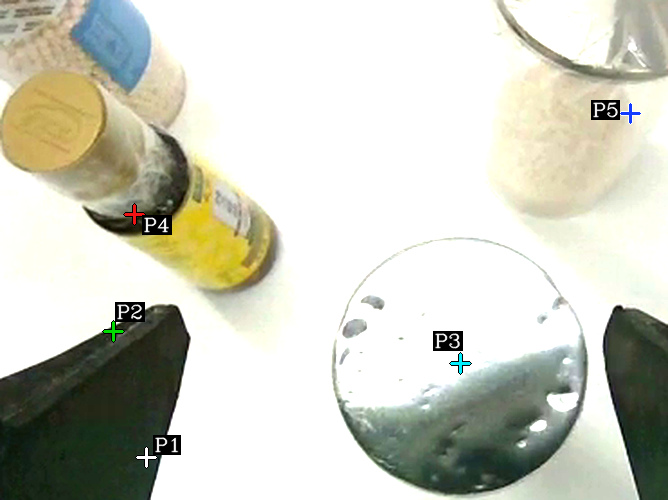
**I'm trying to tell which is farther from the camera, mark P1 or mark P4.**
mark P4

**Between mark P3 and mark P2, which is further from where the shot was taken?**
mark P3

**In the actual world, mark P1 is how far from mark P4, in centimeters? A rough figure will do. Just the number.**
10

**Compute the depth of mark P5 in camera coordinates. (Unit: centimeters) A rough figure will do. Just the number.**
19

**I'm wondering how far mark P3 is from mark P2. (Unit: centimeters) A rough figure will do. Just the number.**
7

